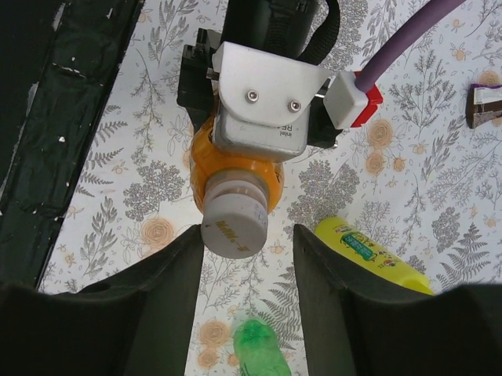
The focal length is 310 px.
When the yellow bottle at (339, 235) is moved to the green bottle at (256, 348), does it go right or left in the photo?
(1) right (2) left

2

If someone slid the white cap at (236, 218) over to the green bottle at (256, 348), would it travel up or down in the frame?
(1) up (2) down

2

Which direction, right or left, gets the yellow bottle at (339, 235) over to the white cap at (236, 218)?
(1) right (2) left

2

